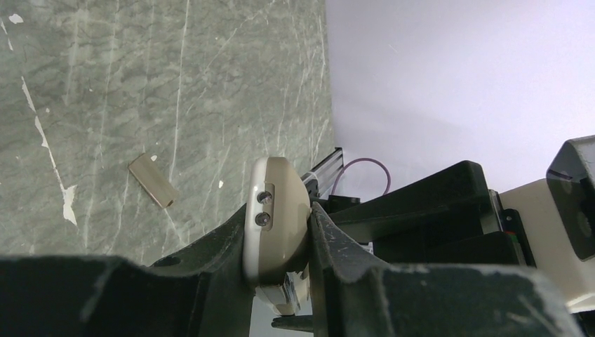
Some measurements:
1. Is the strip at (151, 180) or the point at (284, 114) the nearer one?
Looks like the strip at (151, 180).
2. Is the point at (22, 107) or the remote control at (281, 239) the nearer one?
Looks like the remote control at (281, 239).
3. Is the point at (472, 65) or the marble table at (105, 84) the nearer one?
Looks like the marble table at (105, 84).
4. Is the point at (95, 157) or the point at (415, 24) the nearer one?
Looks like the point at (95, 157).
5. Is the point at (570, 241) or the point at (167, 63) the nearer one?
Looks like the point at (570, 241).
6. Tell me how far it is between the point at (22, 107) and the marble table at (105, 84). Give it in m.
The distance is about 0.064 metres.
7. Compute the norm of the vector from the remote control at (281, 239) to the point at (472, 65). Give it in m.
The distance is about 0.665 metres.
